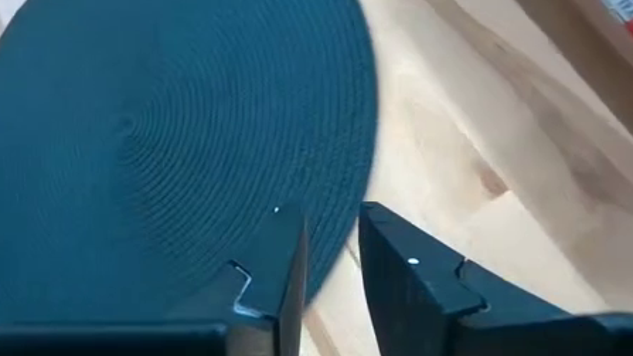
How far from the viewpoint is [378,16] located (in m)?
0.279

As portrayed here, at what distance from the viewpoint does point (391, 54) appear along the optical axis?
10.69 inches

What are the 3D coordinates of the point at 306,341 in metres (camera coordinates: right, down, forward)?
(-0.006, 0.089, 0.259)

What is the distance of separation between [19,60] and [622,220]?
0.461 meters

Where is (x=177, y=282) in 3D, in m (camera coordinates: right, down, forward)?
(-0.088, 0.066, 0.293)

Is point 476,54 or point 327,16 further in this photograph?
point 327,16

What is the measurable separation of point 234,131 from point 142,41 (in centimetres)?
11.8

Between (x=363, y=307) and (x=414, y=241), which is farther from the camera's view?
(x=363, y=307)

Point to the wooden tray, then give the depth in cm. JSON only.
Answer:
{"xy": [602, 48], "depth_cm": 20.8}

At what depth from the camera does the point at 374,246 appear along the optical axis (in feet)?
0.311

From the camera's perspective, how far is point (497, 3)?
25.5cm

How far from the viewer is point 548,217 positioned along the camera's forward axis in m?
0.228

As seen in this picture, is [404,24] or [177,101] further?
[177,101]

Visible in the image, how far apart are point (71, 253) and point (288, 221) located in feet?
0.971

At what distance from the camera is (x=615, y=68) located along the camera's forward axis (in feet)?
0.693

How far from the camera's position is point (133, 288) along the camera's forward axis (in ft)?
0.997

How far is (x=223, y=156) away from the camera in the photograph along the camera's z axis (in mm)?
298

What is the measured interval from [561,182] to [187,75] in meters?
0.242
